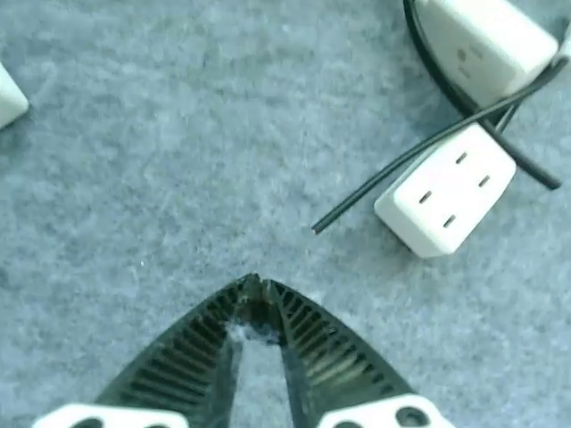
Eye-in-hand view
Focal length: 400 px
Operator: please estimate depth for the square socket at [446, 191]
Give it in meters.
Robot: 0.145 meters
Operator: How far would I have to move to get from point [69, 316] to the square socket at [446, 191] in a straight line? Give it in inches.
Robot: 5.6 inches
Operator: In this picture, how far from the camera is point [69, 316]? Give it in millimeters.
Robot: 145 millimeters
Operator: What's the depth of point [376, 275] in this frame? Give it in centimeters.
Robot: 15.9 centimeters
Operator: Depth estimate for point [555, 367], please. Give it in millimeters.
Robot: 158 millimeters
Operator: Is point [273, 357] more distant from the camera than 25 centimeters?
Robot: no
